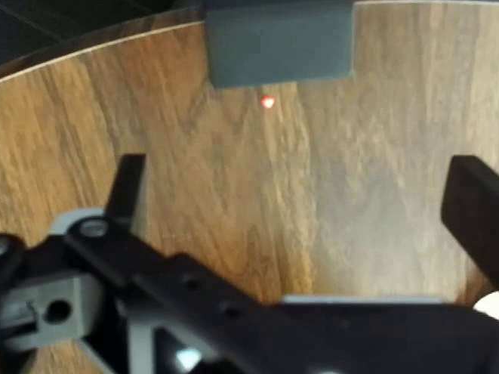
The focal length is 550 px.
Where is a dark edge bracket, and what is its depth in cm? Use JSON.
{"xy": [276, 32], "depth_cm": 18.8}
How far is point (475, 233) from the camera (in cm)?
14.3
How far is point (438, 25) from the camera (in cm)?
19.2
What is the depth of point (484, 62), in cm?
19.8
